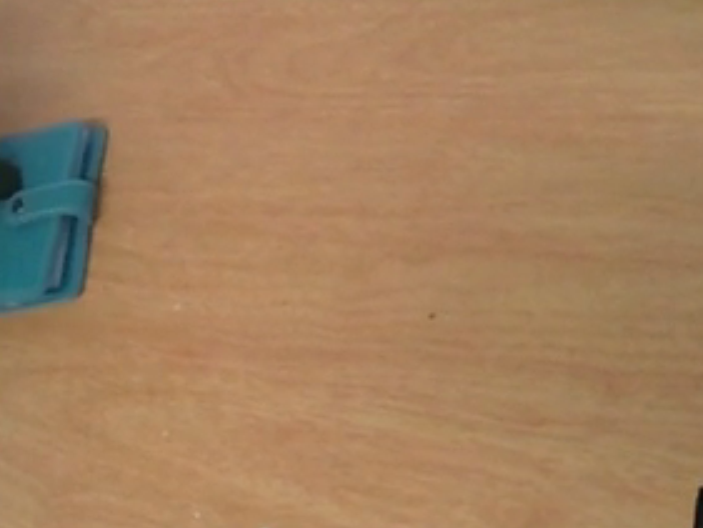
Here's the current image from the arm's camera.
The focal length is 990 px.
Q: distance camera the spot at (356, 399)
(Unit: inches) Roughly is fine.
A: Estimated at 16 in.
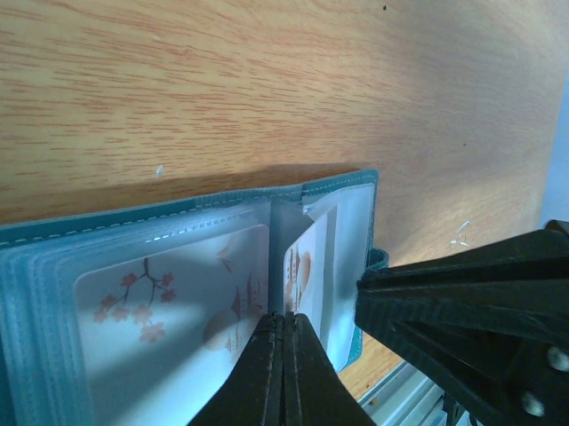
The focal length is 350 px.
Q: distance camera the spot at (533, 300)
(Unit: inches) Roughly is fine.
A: Estimated at 4 in.
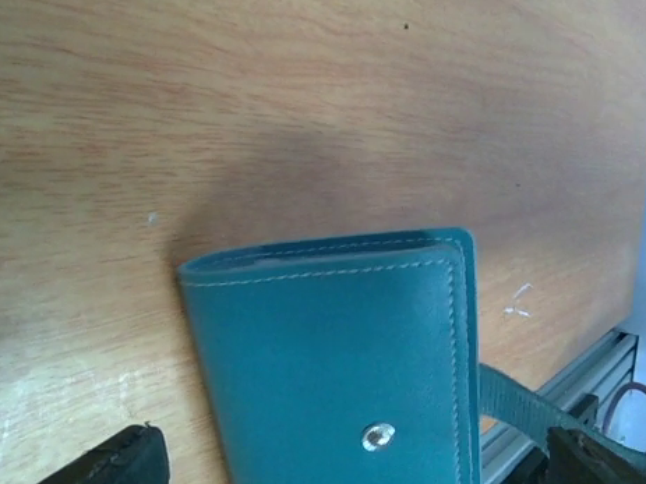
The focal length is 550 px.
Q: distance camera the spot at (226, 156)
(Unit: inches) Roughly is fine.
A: Estimated at 6 in.
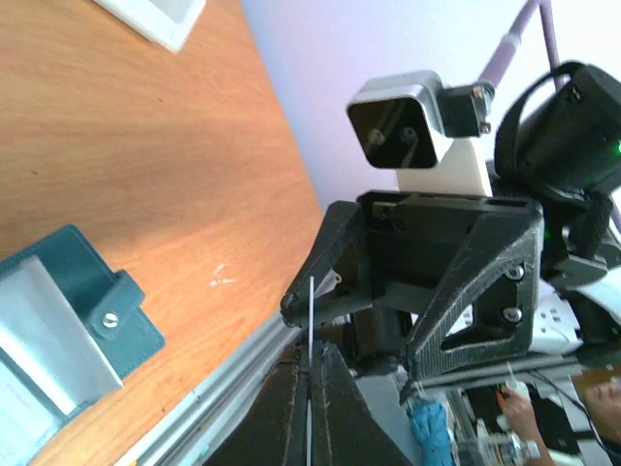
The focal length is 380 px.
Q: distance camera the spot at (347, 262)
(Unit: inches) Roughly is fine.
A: Estimated at 9 in.
